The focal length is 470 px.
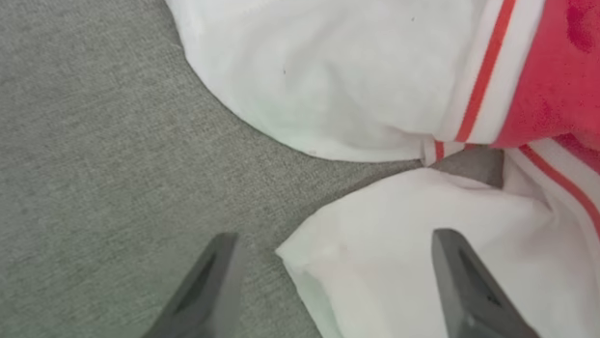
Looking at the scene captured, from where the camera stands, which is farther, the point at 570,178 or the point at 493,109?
the point at 570,178

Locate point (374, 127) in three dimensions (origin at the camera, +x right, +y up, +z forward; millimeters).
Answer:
(25, 14, 160)

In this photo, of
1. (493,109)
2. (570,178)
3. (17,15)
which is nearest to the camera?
(493,109)

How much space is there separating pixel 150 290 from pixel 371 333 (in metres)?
0.072

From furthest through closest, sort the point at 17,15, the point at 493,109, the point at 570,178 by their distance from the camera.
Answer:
the point at 17,15
the point at 570,178
the point at 493,109

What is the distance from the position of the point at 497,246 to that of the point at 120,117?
0.137 m

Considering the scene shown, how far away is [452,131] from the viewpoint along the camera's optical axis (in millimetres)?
140

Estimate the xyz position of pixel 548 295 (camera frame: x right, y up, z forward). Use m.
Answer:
(0.083, -0.042, 0.148)

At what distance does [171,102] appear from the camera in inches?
6.79

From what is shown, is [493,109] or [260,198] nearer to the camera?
[493,109]

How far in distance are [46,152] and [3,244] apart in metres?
0.032

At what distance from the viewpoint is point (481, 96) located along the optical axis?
0.131 m

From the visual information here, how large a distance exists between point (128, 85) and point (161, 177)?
0.035 m

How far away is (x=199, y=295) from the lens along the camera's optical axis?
0.286 ft

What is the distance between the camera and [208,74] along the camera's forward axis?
0.576 ft

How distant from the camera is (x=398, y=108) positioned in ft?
0.481

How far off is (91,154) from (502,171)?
0.151 meters

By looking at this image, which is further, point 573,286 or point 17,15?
point 17,15

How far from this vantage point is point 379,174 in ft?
0.579

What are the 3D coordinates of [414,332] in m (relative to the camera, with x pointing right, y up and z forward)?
(0.038, -0.054, 0.150)

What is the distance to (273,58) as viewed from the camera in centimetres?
16.9

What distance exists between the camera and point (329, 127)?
0.168 m

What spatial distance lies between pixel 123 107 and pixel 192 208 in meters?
0.042
